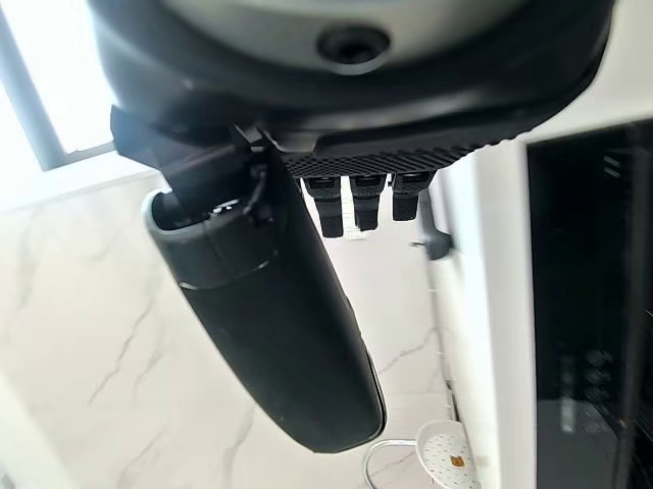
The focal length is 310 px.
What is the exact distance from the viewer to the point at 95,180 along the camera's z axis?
75.9 centimetres

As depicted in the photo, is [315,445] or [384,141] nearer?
[384,141]

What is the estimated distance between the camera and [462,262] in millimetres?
356

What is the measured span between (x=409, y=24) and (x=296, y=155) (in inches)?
1.15

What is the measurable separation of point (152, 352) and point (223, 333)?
3.120 feet

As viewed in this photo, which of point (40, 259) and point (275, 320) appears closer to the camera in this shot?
point (275, 320)

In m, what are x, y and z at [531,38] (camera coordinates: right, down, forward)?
(0.029, -0.031, 0.043)

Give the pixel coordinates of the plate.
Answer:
(450, 452)

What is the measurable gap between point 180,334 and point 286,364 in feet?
2.864

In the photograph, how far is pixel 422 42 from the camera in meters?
0.043

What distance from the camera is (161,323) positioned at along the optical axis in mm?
828

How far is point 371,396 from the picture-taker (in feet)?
0.281

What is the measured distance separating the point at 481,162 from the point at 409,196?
134 mm

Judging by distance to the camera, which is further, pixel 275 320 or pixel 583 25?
pixel 275 320

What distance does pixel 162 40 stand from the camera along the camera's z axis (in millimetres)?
41

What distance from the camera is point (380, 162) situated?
0.077m

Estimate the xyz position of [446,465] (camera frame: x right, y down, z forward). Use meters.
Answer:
(0.237, 0.411, 0.602)

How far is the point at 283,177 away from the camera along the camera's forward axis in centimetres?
6.0
